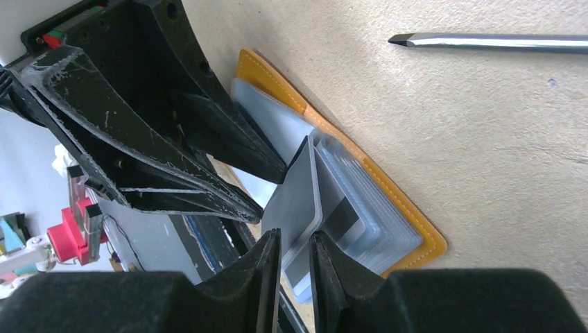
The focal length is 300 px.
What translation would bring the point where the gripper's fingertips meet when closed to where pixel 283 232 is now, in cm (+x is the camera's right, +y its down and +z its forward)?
(-0.7, 0.8, 2.0)

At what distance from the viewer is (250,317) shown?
64 millimetres

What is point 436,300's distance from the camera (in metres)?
0.032

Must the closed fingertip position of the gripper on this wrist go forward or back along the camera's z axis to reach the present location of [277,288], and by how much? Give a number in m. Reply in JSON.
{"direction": "back", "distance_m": 0.026}

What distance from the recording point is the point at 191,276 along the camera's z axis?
0.390 meters

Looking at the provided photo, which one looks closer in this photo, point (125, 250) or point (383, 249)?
point (383, 249)

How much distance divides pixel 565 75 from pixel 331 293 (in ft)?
0.333

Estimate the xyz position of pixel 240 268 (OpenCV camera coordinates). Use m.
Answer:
(-0.018, 0.030, 0.092)

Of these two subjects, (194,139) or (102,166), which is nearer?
(102,166)

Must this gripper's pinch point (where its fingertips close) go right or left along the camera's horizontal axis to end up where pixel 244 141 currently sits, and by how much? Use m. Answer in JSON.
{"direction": "left", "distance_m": 0.032}

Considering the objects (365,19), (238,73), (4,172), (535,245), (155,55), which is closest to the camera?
(535,245)

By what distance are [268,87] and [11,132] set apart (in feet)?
9.946

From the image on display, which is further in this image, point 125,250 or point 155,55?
point 125,250

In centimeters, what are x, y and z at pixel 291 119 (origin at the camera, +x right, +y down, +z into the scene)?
(-0.5, -3.0, 17.5)

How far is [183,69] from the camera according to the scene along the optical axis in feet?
0.527

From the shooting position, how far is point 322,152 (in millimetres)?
155

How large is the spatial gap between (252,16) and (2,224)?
287.6 cm

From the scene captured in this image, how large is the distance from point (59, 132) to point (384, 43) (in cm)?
15.9

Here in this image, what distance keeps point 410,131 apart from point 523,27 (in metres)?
0.054

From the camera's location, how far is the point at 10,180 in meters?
2.207

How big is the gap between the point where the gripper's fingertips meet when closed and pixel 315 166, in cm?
3.1

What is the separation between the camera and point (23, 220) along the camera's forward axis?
85.89 inches

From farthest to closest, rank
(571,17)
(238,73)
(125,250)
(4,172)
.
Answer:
1. (4,172)
2. (125,250)
3. (238,73)
4. (571,17)

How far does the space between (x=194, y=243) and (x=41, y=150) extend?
2.747 m

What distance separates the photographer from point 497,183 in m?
0.119

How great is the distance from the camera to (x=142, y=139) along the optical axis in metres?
0.139

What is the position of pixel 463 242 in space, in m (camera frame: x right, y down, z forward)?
(0.074, 0.033, 0.136)
